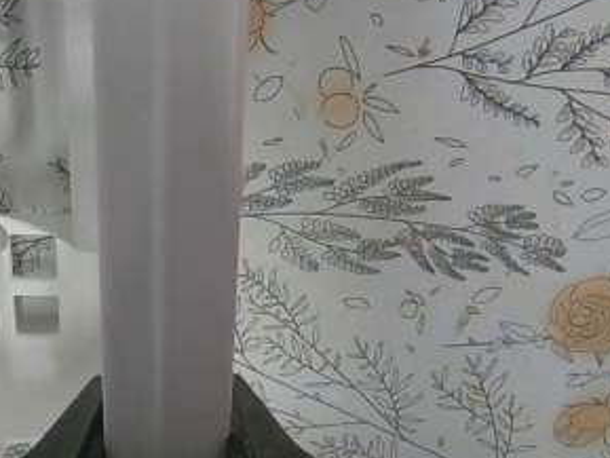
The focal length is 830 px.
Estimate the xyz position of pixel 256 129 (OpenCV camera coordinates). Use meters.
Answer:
(-0.015, -0.029, 0.244)

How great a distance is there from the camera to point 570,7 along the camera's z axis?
0.787 ft

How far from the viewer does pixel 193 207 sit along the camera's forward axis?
0.314 ft

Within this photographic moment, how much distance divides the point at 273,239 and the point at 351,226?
2.4 cm

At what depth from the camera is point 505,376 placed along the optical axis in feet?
0.916

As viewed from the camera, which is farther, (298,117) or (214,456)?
(298,117)

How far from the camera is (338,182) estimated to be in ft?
0.825

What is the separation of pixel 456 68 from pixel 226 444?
0.159 m

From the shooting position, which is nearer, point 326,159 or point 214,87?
point 214,87

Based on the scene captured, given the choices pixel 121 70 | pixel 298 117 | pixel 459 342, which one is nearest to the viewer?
pixel 121 70

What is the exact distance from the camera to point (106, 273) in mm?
99

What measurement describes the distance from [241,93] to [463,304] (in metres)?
0.187

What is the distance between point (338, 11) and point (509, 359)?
12.4cm

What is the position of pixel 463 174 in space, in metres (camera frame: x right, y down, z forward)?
(0.045, -0.016, 0.254)

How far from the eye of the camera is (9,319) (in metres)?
0.247

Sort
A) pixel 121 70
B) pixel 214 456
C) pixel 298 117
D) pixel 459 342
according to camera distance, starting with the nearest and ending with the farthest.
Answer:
pixel 121 70 < pixel 214 456 < pixel 298 117 < pixel 459 342

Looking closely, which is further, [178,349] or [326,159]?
[326,159]

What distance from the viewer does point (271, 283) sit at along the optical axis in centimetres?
26.1

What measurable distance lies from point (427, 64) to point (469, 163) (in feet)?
0.105

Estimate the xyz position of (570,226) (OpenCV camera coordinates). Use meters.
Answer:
(0.078, 0.000, 0.263)

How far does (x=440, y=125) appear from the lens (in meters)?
0.248

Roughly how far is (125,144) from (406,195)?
6.68 inches

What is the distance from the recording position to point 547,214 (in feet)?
0.855
